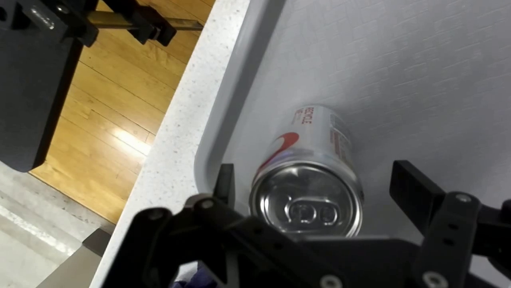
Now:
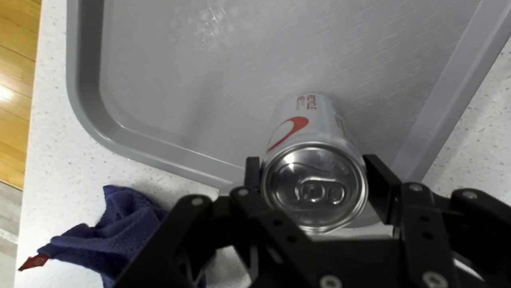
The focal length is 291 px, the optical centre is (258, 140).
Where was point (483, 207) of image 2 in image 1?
on the gripper
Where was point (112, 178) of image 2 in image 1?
hidden
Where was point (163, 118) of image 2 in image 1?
hidden
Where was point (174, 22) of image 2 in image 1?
hidden
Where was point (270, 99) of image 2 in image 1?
hidden
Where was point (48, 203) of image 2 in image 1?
hidden
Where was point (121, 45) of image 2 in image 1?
[257, 126]
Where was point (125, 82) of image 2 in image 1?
[250, 159]
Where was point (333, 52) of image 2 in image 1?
[482, 168]
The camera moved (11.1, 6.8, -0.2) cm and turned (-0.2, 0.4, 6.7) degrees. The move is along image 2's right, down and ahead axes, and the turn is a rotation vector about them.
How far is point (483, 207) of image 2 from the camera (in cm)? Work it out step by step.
Match in image 1: it moves with the camera, so can't triangulate
Depth ≈ 10.9 cm
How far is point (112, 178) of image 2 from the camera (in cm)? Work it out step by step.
Match in image 1: hidden, so can't triangulate
Depth ≈ 30.1 cm
